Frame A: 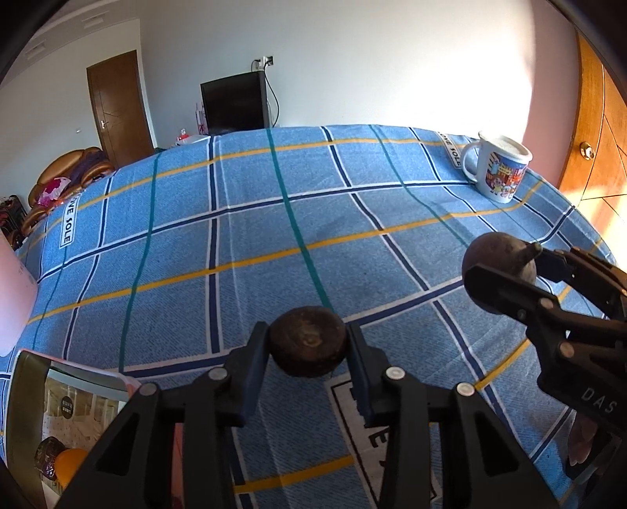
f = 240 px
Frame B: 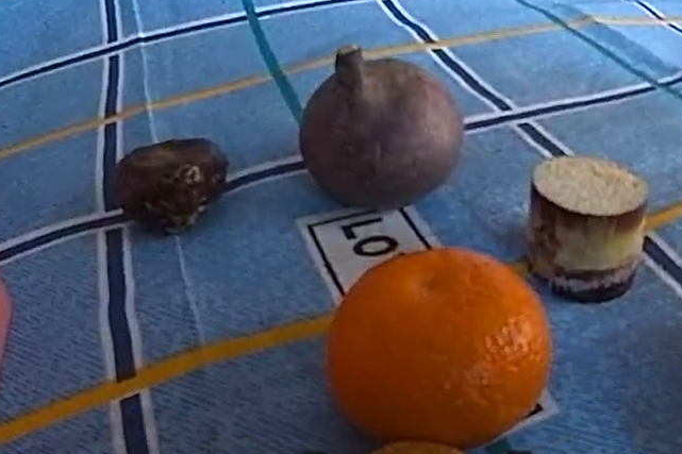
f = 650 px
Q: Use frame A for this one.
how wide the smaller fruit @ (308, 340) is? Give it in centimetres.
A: ~3.5 centimetres
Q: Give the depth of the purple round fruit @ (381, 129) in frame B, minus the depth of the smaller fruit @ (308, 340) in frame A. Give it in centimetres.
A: 7.5 centimetres
